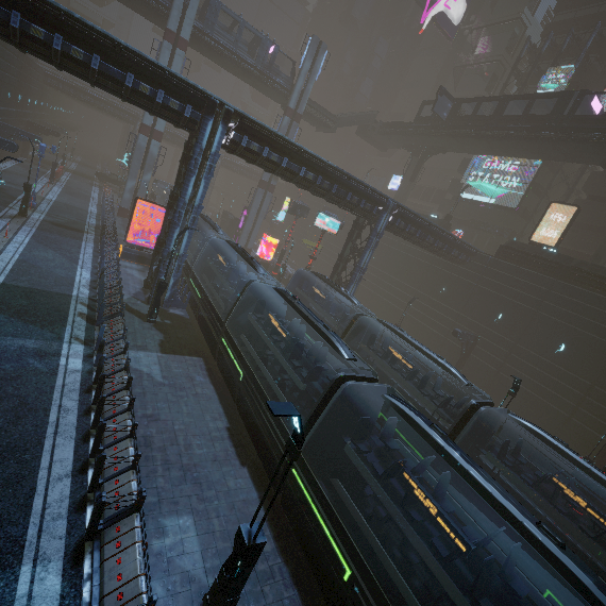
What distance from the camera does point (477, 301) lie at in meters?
32.0

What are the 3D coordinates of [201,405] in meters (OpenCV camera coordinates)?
(-4.16, 4.26, 14.11)

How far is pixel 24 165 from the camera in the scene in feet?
146

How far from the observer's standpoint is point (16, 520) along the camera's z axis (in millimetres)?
7848

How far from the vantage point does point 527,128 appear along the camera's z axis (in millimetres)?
31712

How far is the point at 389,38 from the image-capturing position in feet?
253

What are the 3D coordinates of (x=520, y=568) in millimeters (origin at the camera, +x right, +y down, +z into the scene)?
(7091, 8648, 10505)

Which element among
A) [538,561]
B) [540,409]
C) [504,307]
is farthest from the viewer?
[504,307]

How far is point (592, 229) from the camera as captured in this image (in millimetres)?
35391

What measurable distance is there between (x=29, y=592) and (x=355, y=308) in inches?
1584

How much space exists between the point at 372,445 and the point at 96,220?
34654 millimetres

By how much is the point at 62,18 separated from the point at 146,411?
16.2 m

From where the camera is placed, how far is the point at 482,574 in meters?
6.13

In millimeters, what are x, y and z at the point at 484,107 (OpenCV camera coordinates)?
(29969, -32034, 55890)

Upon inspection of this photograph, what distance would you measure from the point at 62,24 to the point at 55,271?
1196cm

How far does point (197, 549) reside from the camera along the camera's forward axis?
28.5ft

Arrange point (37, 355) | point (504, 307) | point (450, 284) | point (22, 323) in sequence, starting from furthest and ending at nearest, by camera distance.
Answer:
point (450, 284) → point (504, 307) → point (22, 323) → point (37, 355)

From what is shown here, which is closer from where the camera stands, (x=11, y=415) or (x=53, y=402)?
(x=11, y=415)

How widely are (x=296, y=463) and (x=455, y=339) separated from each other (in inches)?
1066

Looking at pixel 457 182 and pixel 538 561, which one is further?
pixel 457 182

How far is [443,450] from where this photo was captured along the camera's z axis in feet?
25.4

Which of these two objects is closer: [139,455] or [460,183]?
[139,455]

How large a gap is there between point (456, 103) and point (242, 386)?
41.9 meters
